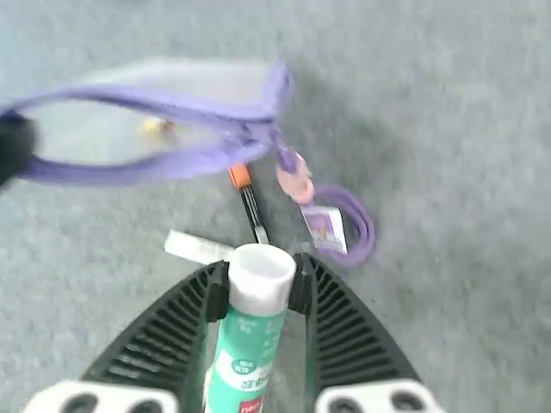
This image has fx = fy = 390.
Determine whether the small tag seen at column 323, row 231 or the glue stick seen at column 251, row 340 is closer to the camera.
It looks like the glue stick is nearer.
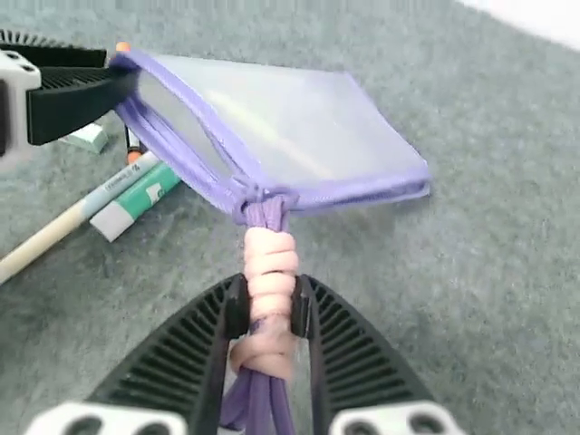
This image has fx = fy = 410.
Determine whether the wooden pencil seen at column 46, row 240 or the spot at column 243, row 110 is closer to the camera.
It looks like the spot at column 243, row 110 is nearer.
